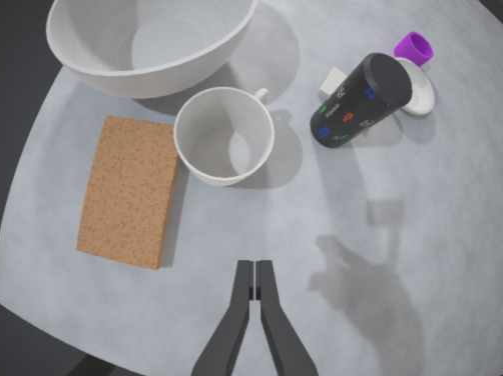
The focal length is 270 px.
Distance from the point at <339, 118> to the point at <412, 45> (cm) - 23.3 cm
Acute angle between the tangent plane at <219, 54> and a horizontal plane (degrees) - 86 deg
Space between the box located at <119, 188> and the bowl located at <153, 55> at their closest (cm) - 2.4 cm
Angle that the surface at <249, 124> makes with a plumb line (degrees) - 6 deg
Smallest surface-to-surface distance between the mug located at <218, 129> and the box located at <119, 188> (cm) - 0.5 cm
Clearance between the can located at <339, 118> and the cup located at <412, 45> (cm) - 17.7 cm
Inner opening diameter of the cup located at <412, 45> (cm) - 4.4 cm
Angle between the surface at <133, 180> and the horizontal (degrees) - 0 deg
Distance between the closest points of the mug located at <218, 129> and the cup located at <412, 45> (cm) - 26.8 cm
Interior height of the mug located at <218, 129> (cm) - 7.6 cm
